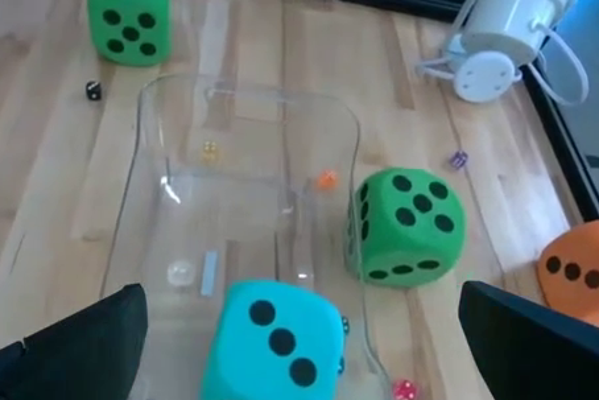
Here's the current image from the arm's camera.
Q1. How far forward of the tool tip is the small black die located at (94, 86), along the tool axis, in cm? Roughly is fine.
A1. 35

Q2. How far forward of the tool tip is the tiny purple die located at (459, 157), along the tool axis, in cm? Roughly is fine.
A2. 39

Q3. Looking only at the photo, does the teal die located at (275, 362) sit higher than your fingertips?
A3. no

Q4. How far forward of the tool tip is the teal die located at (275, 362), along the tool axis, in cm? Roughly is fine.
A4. 12

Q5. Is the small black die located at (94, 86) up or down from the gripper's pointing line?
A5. up

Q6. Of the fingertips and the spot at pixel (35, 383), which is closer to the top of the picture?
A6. the fingertips

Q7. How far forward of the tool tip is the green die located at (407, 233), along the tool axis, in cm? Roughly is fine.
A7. 21

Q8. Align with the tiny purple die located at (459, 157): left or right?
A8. right

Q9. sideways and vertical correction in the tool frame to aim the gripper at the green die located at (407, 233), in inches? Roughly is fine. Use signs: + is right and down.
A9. (4, 2)

